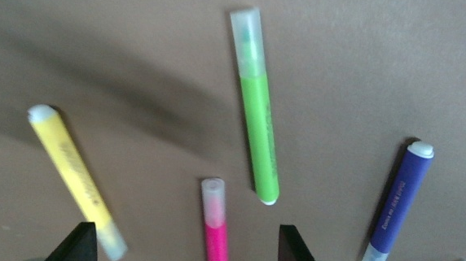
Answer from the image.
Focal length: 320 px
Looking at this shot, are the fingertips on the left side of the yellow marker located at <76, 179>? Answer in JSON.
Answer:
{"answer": false}
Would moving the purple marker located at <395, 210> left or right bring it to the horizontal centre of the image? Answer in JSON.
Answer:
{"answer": "left"}
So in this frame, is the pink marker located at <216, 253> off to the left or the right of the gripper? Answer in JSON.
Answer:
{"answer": "right"}
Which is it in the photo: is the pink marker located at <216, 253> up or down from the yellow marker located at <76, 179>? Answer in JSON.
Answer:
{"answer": "down"}
